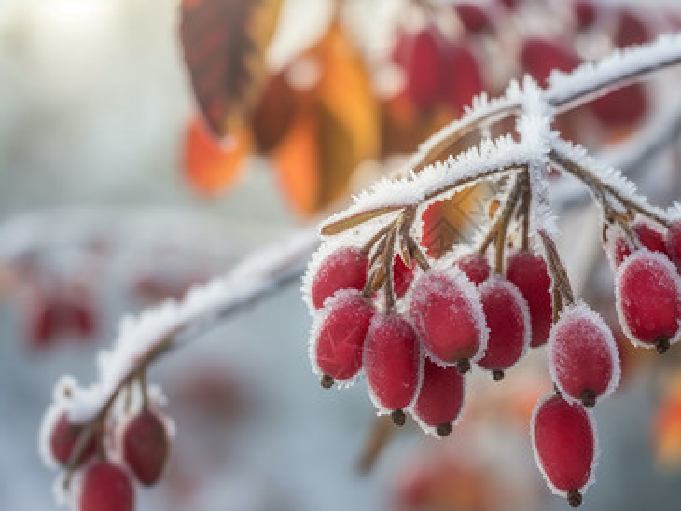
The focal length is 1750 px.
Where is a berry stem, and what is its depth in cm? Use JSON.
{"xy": [556, 276], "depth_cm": 20.9}
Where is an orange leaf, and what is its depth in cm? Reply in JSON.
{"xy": [329, 125], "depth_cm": 35.3}
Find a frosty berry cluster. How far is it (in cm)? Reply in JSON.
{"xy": [506, 295], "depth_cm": 20.8}
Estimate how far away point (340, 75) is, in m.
0.357
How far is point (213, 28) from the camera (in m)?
0.289
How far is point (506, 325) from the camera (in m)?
0.205
